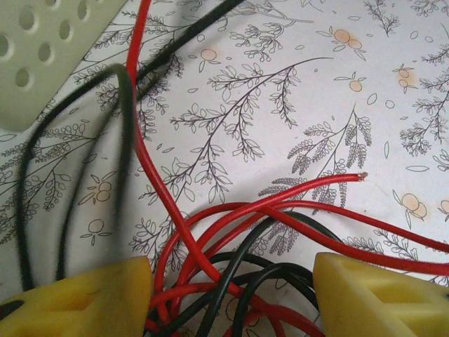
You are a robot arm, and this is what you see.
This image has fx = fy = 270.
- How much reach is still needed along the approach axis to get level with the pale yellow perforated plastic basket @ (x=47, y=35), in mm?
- That'd be 52 mm.
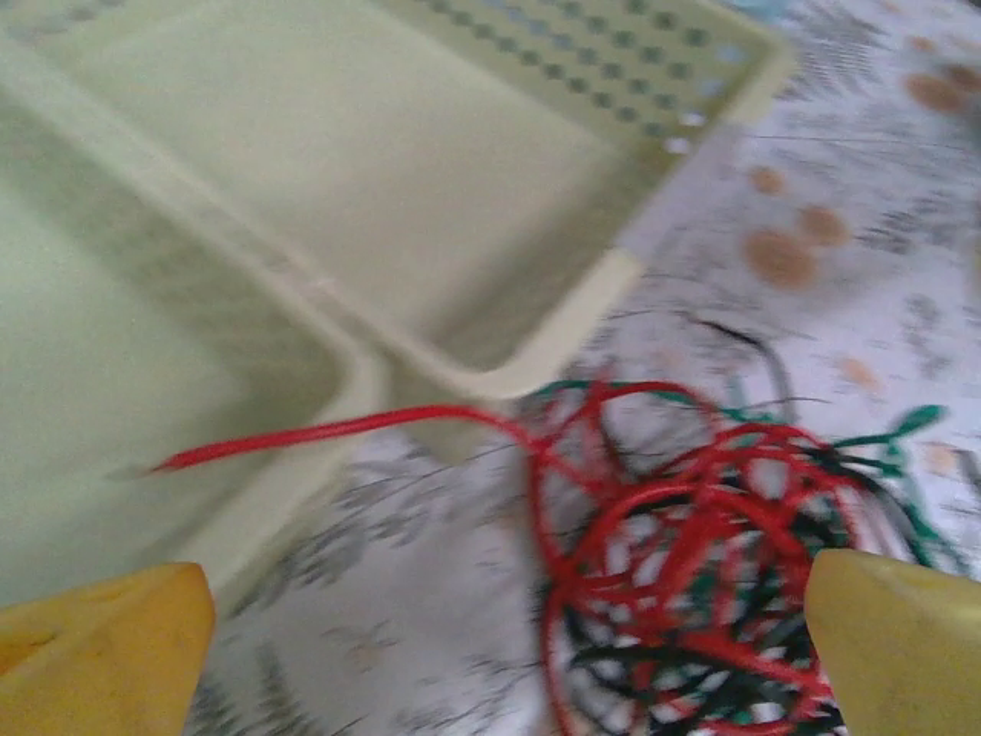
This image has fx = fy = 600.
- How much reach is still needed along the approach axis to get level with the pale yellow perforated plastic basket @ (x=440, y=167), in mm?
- That'd be 229 mm.
